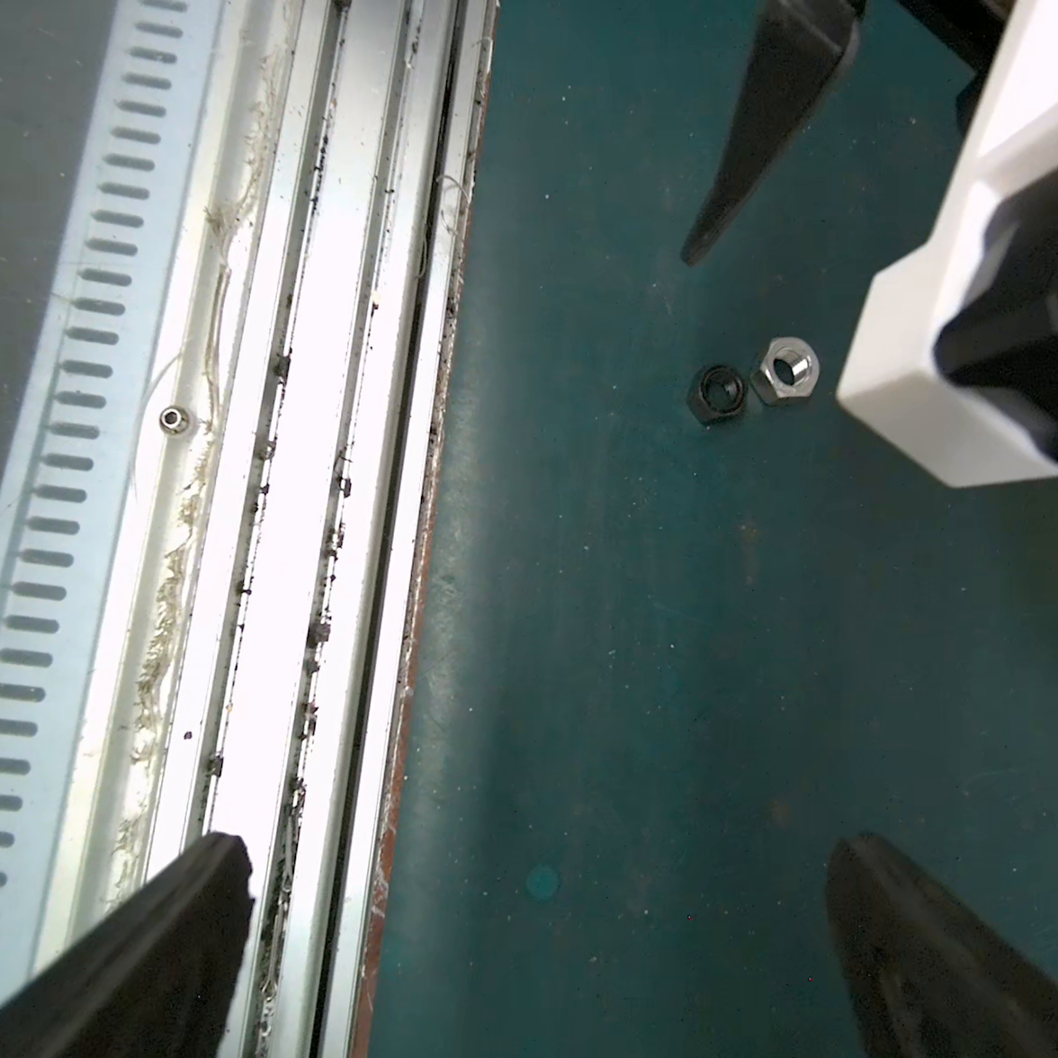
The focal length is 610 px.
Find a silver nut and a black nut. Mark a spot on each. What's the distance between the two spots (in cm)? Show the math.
Silver nut: pixel (784, 380), depth ≈ 26.6 cm
Black nut: pixel (718, 388), depth ≈ 25.8 cm
Offset in the image plane ≈ 3.1 cm
Depth offset = 26.6 - 25.8 = 0.8 cm
Distance = √(offset in the image plane² + depth offset²) = √(3.1² + 0.8²) = 3.2 cm
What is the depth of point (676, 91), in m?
0.280
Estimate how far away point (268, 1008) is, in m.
0.207
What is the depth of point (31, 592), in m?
0.213
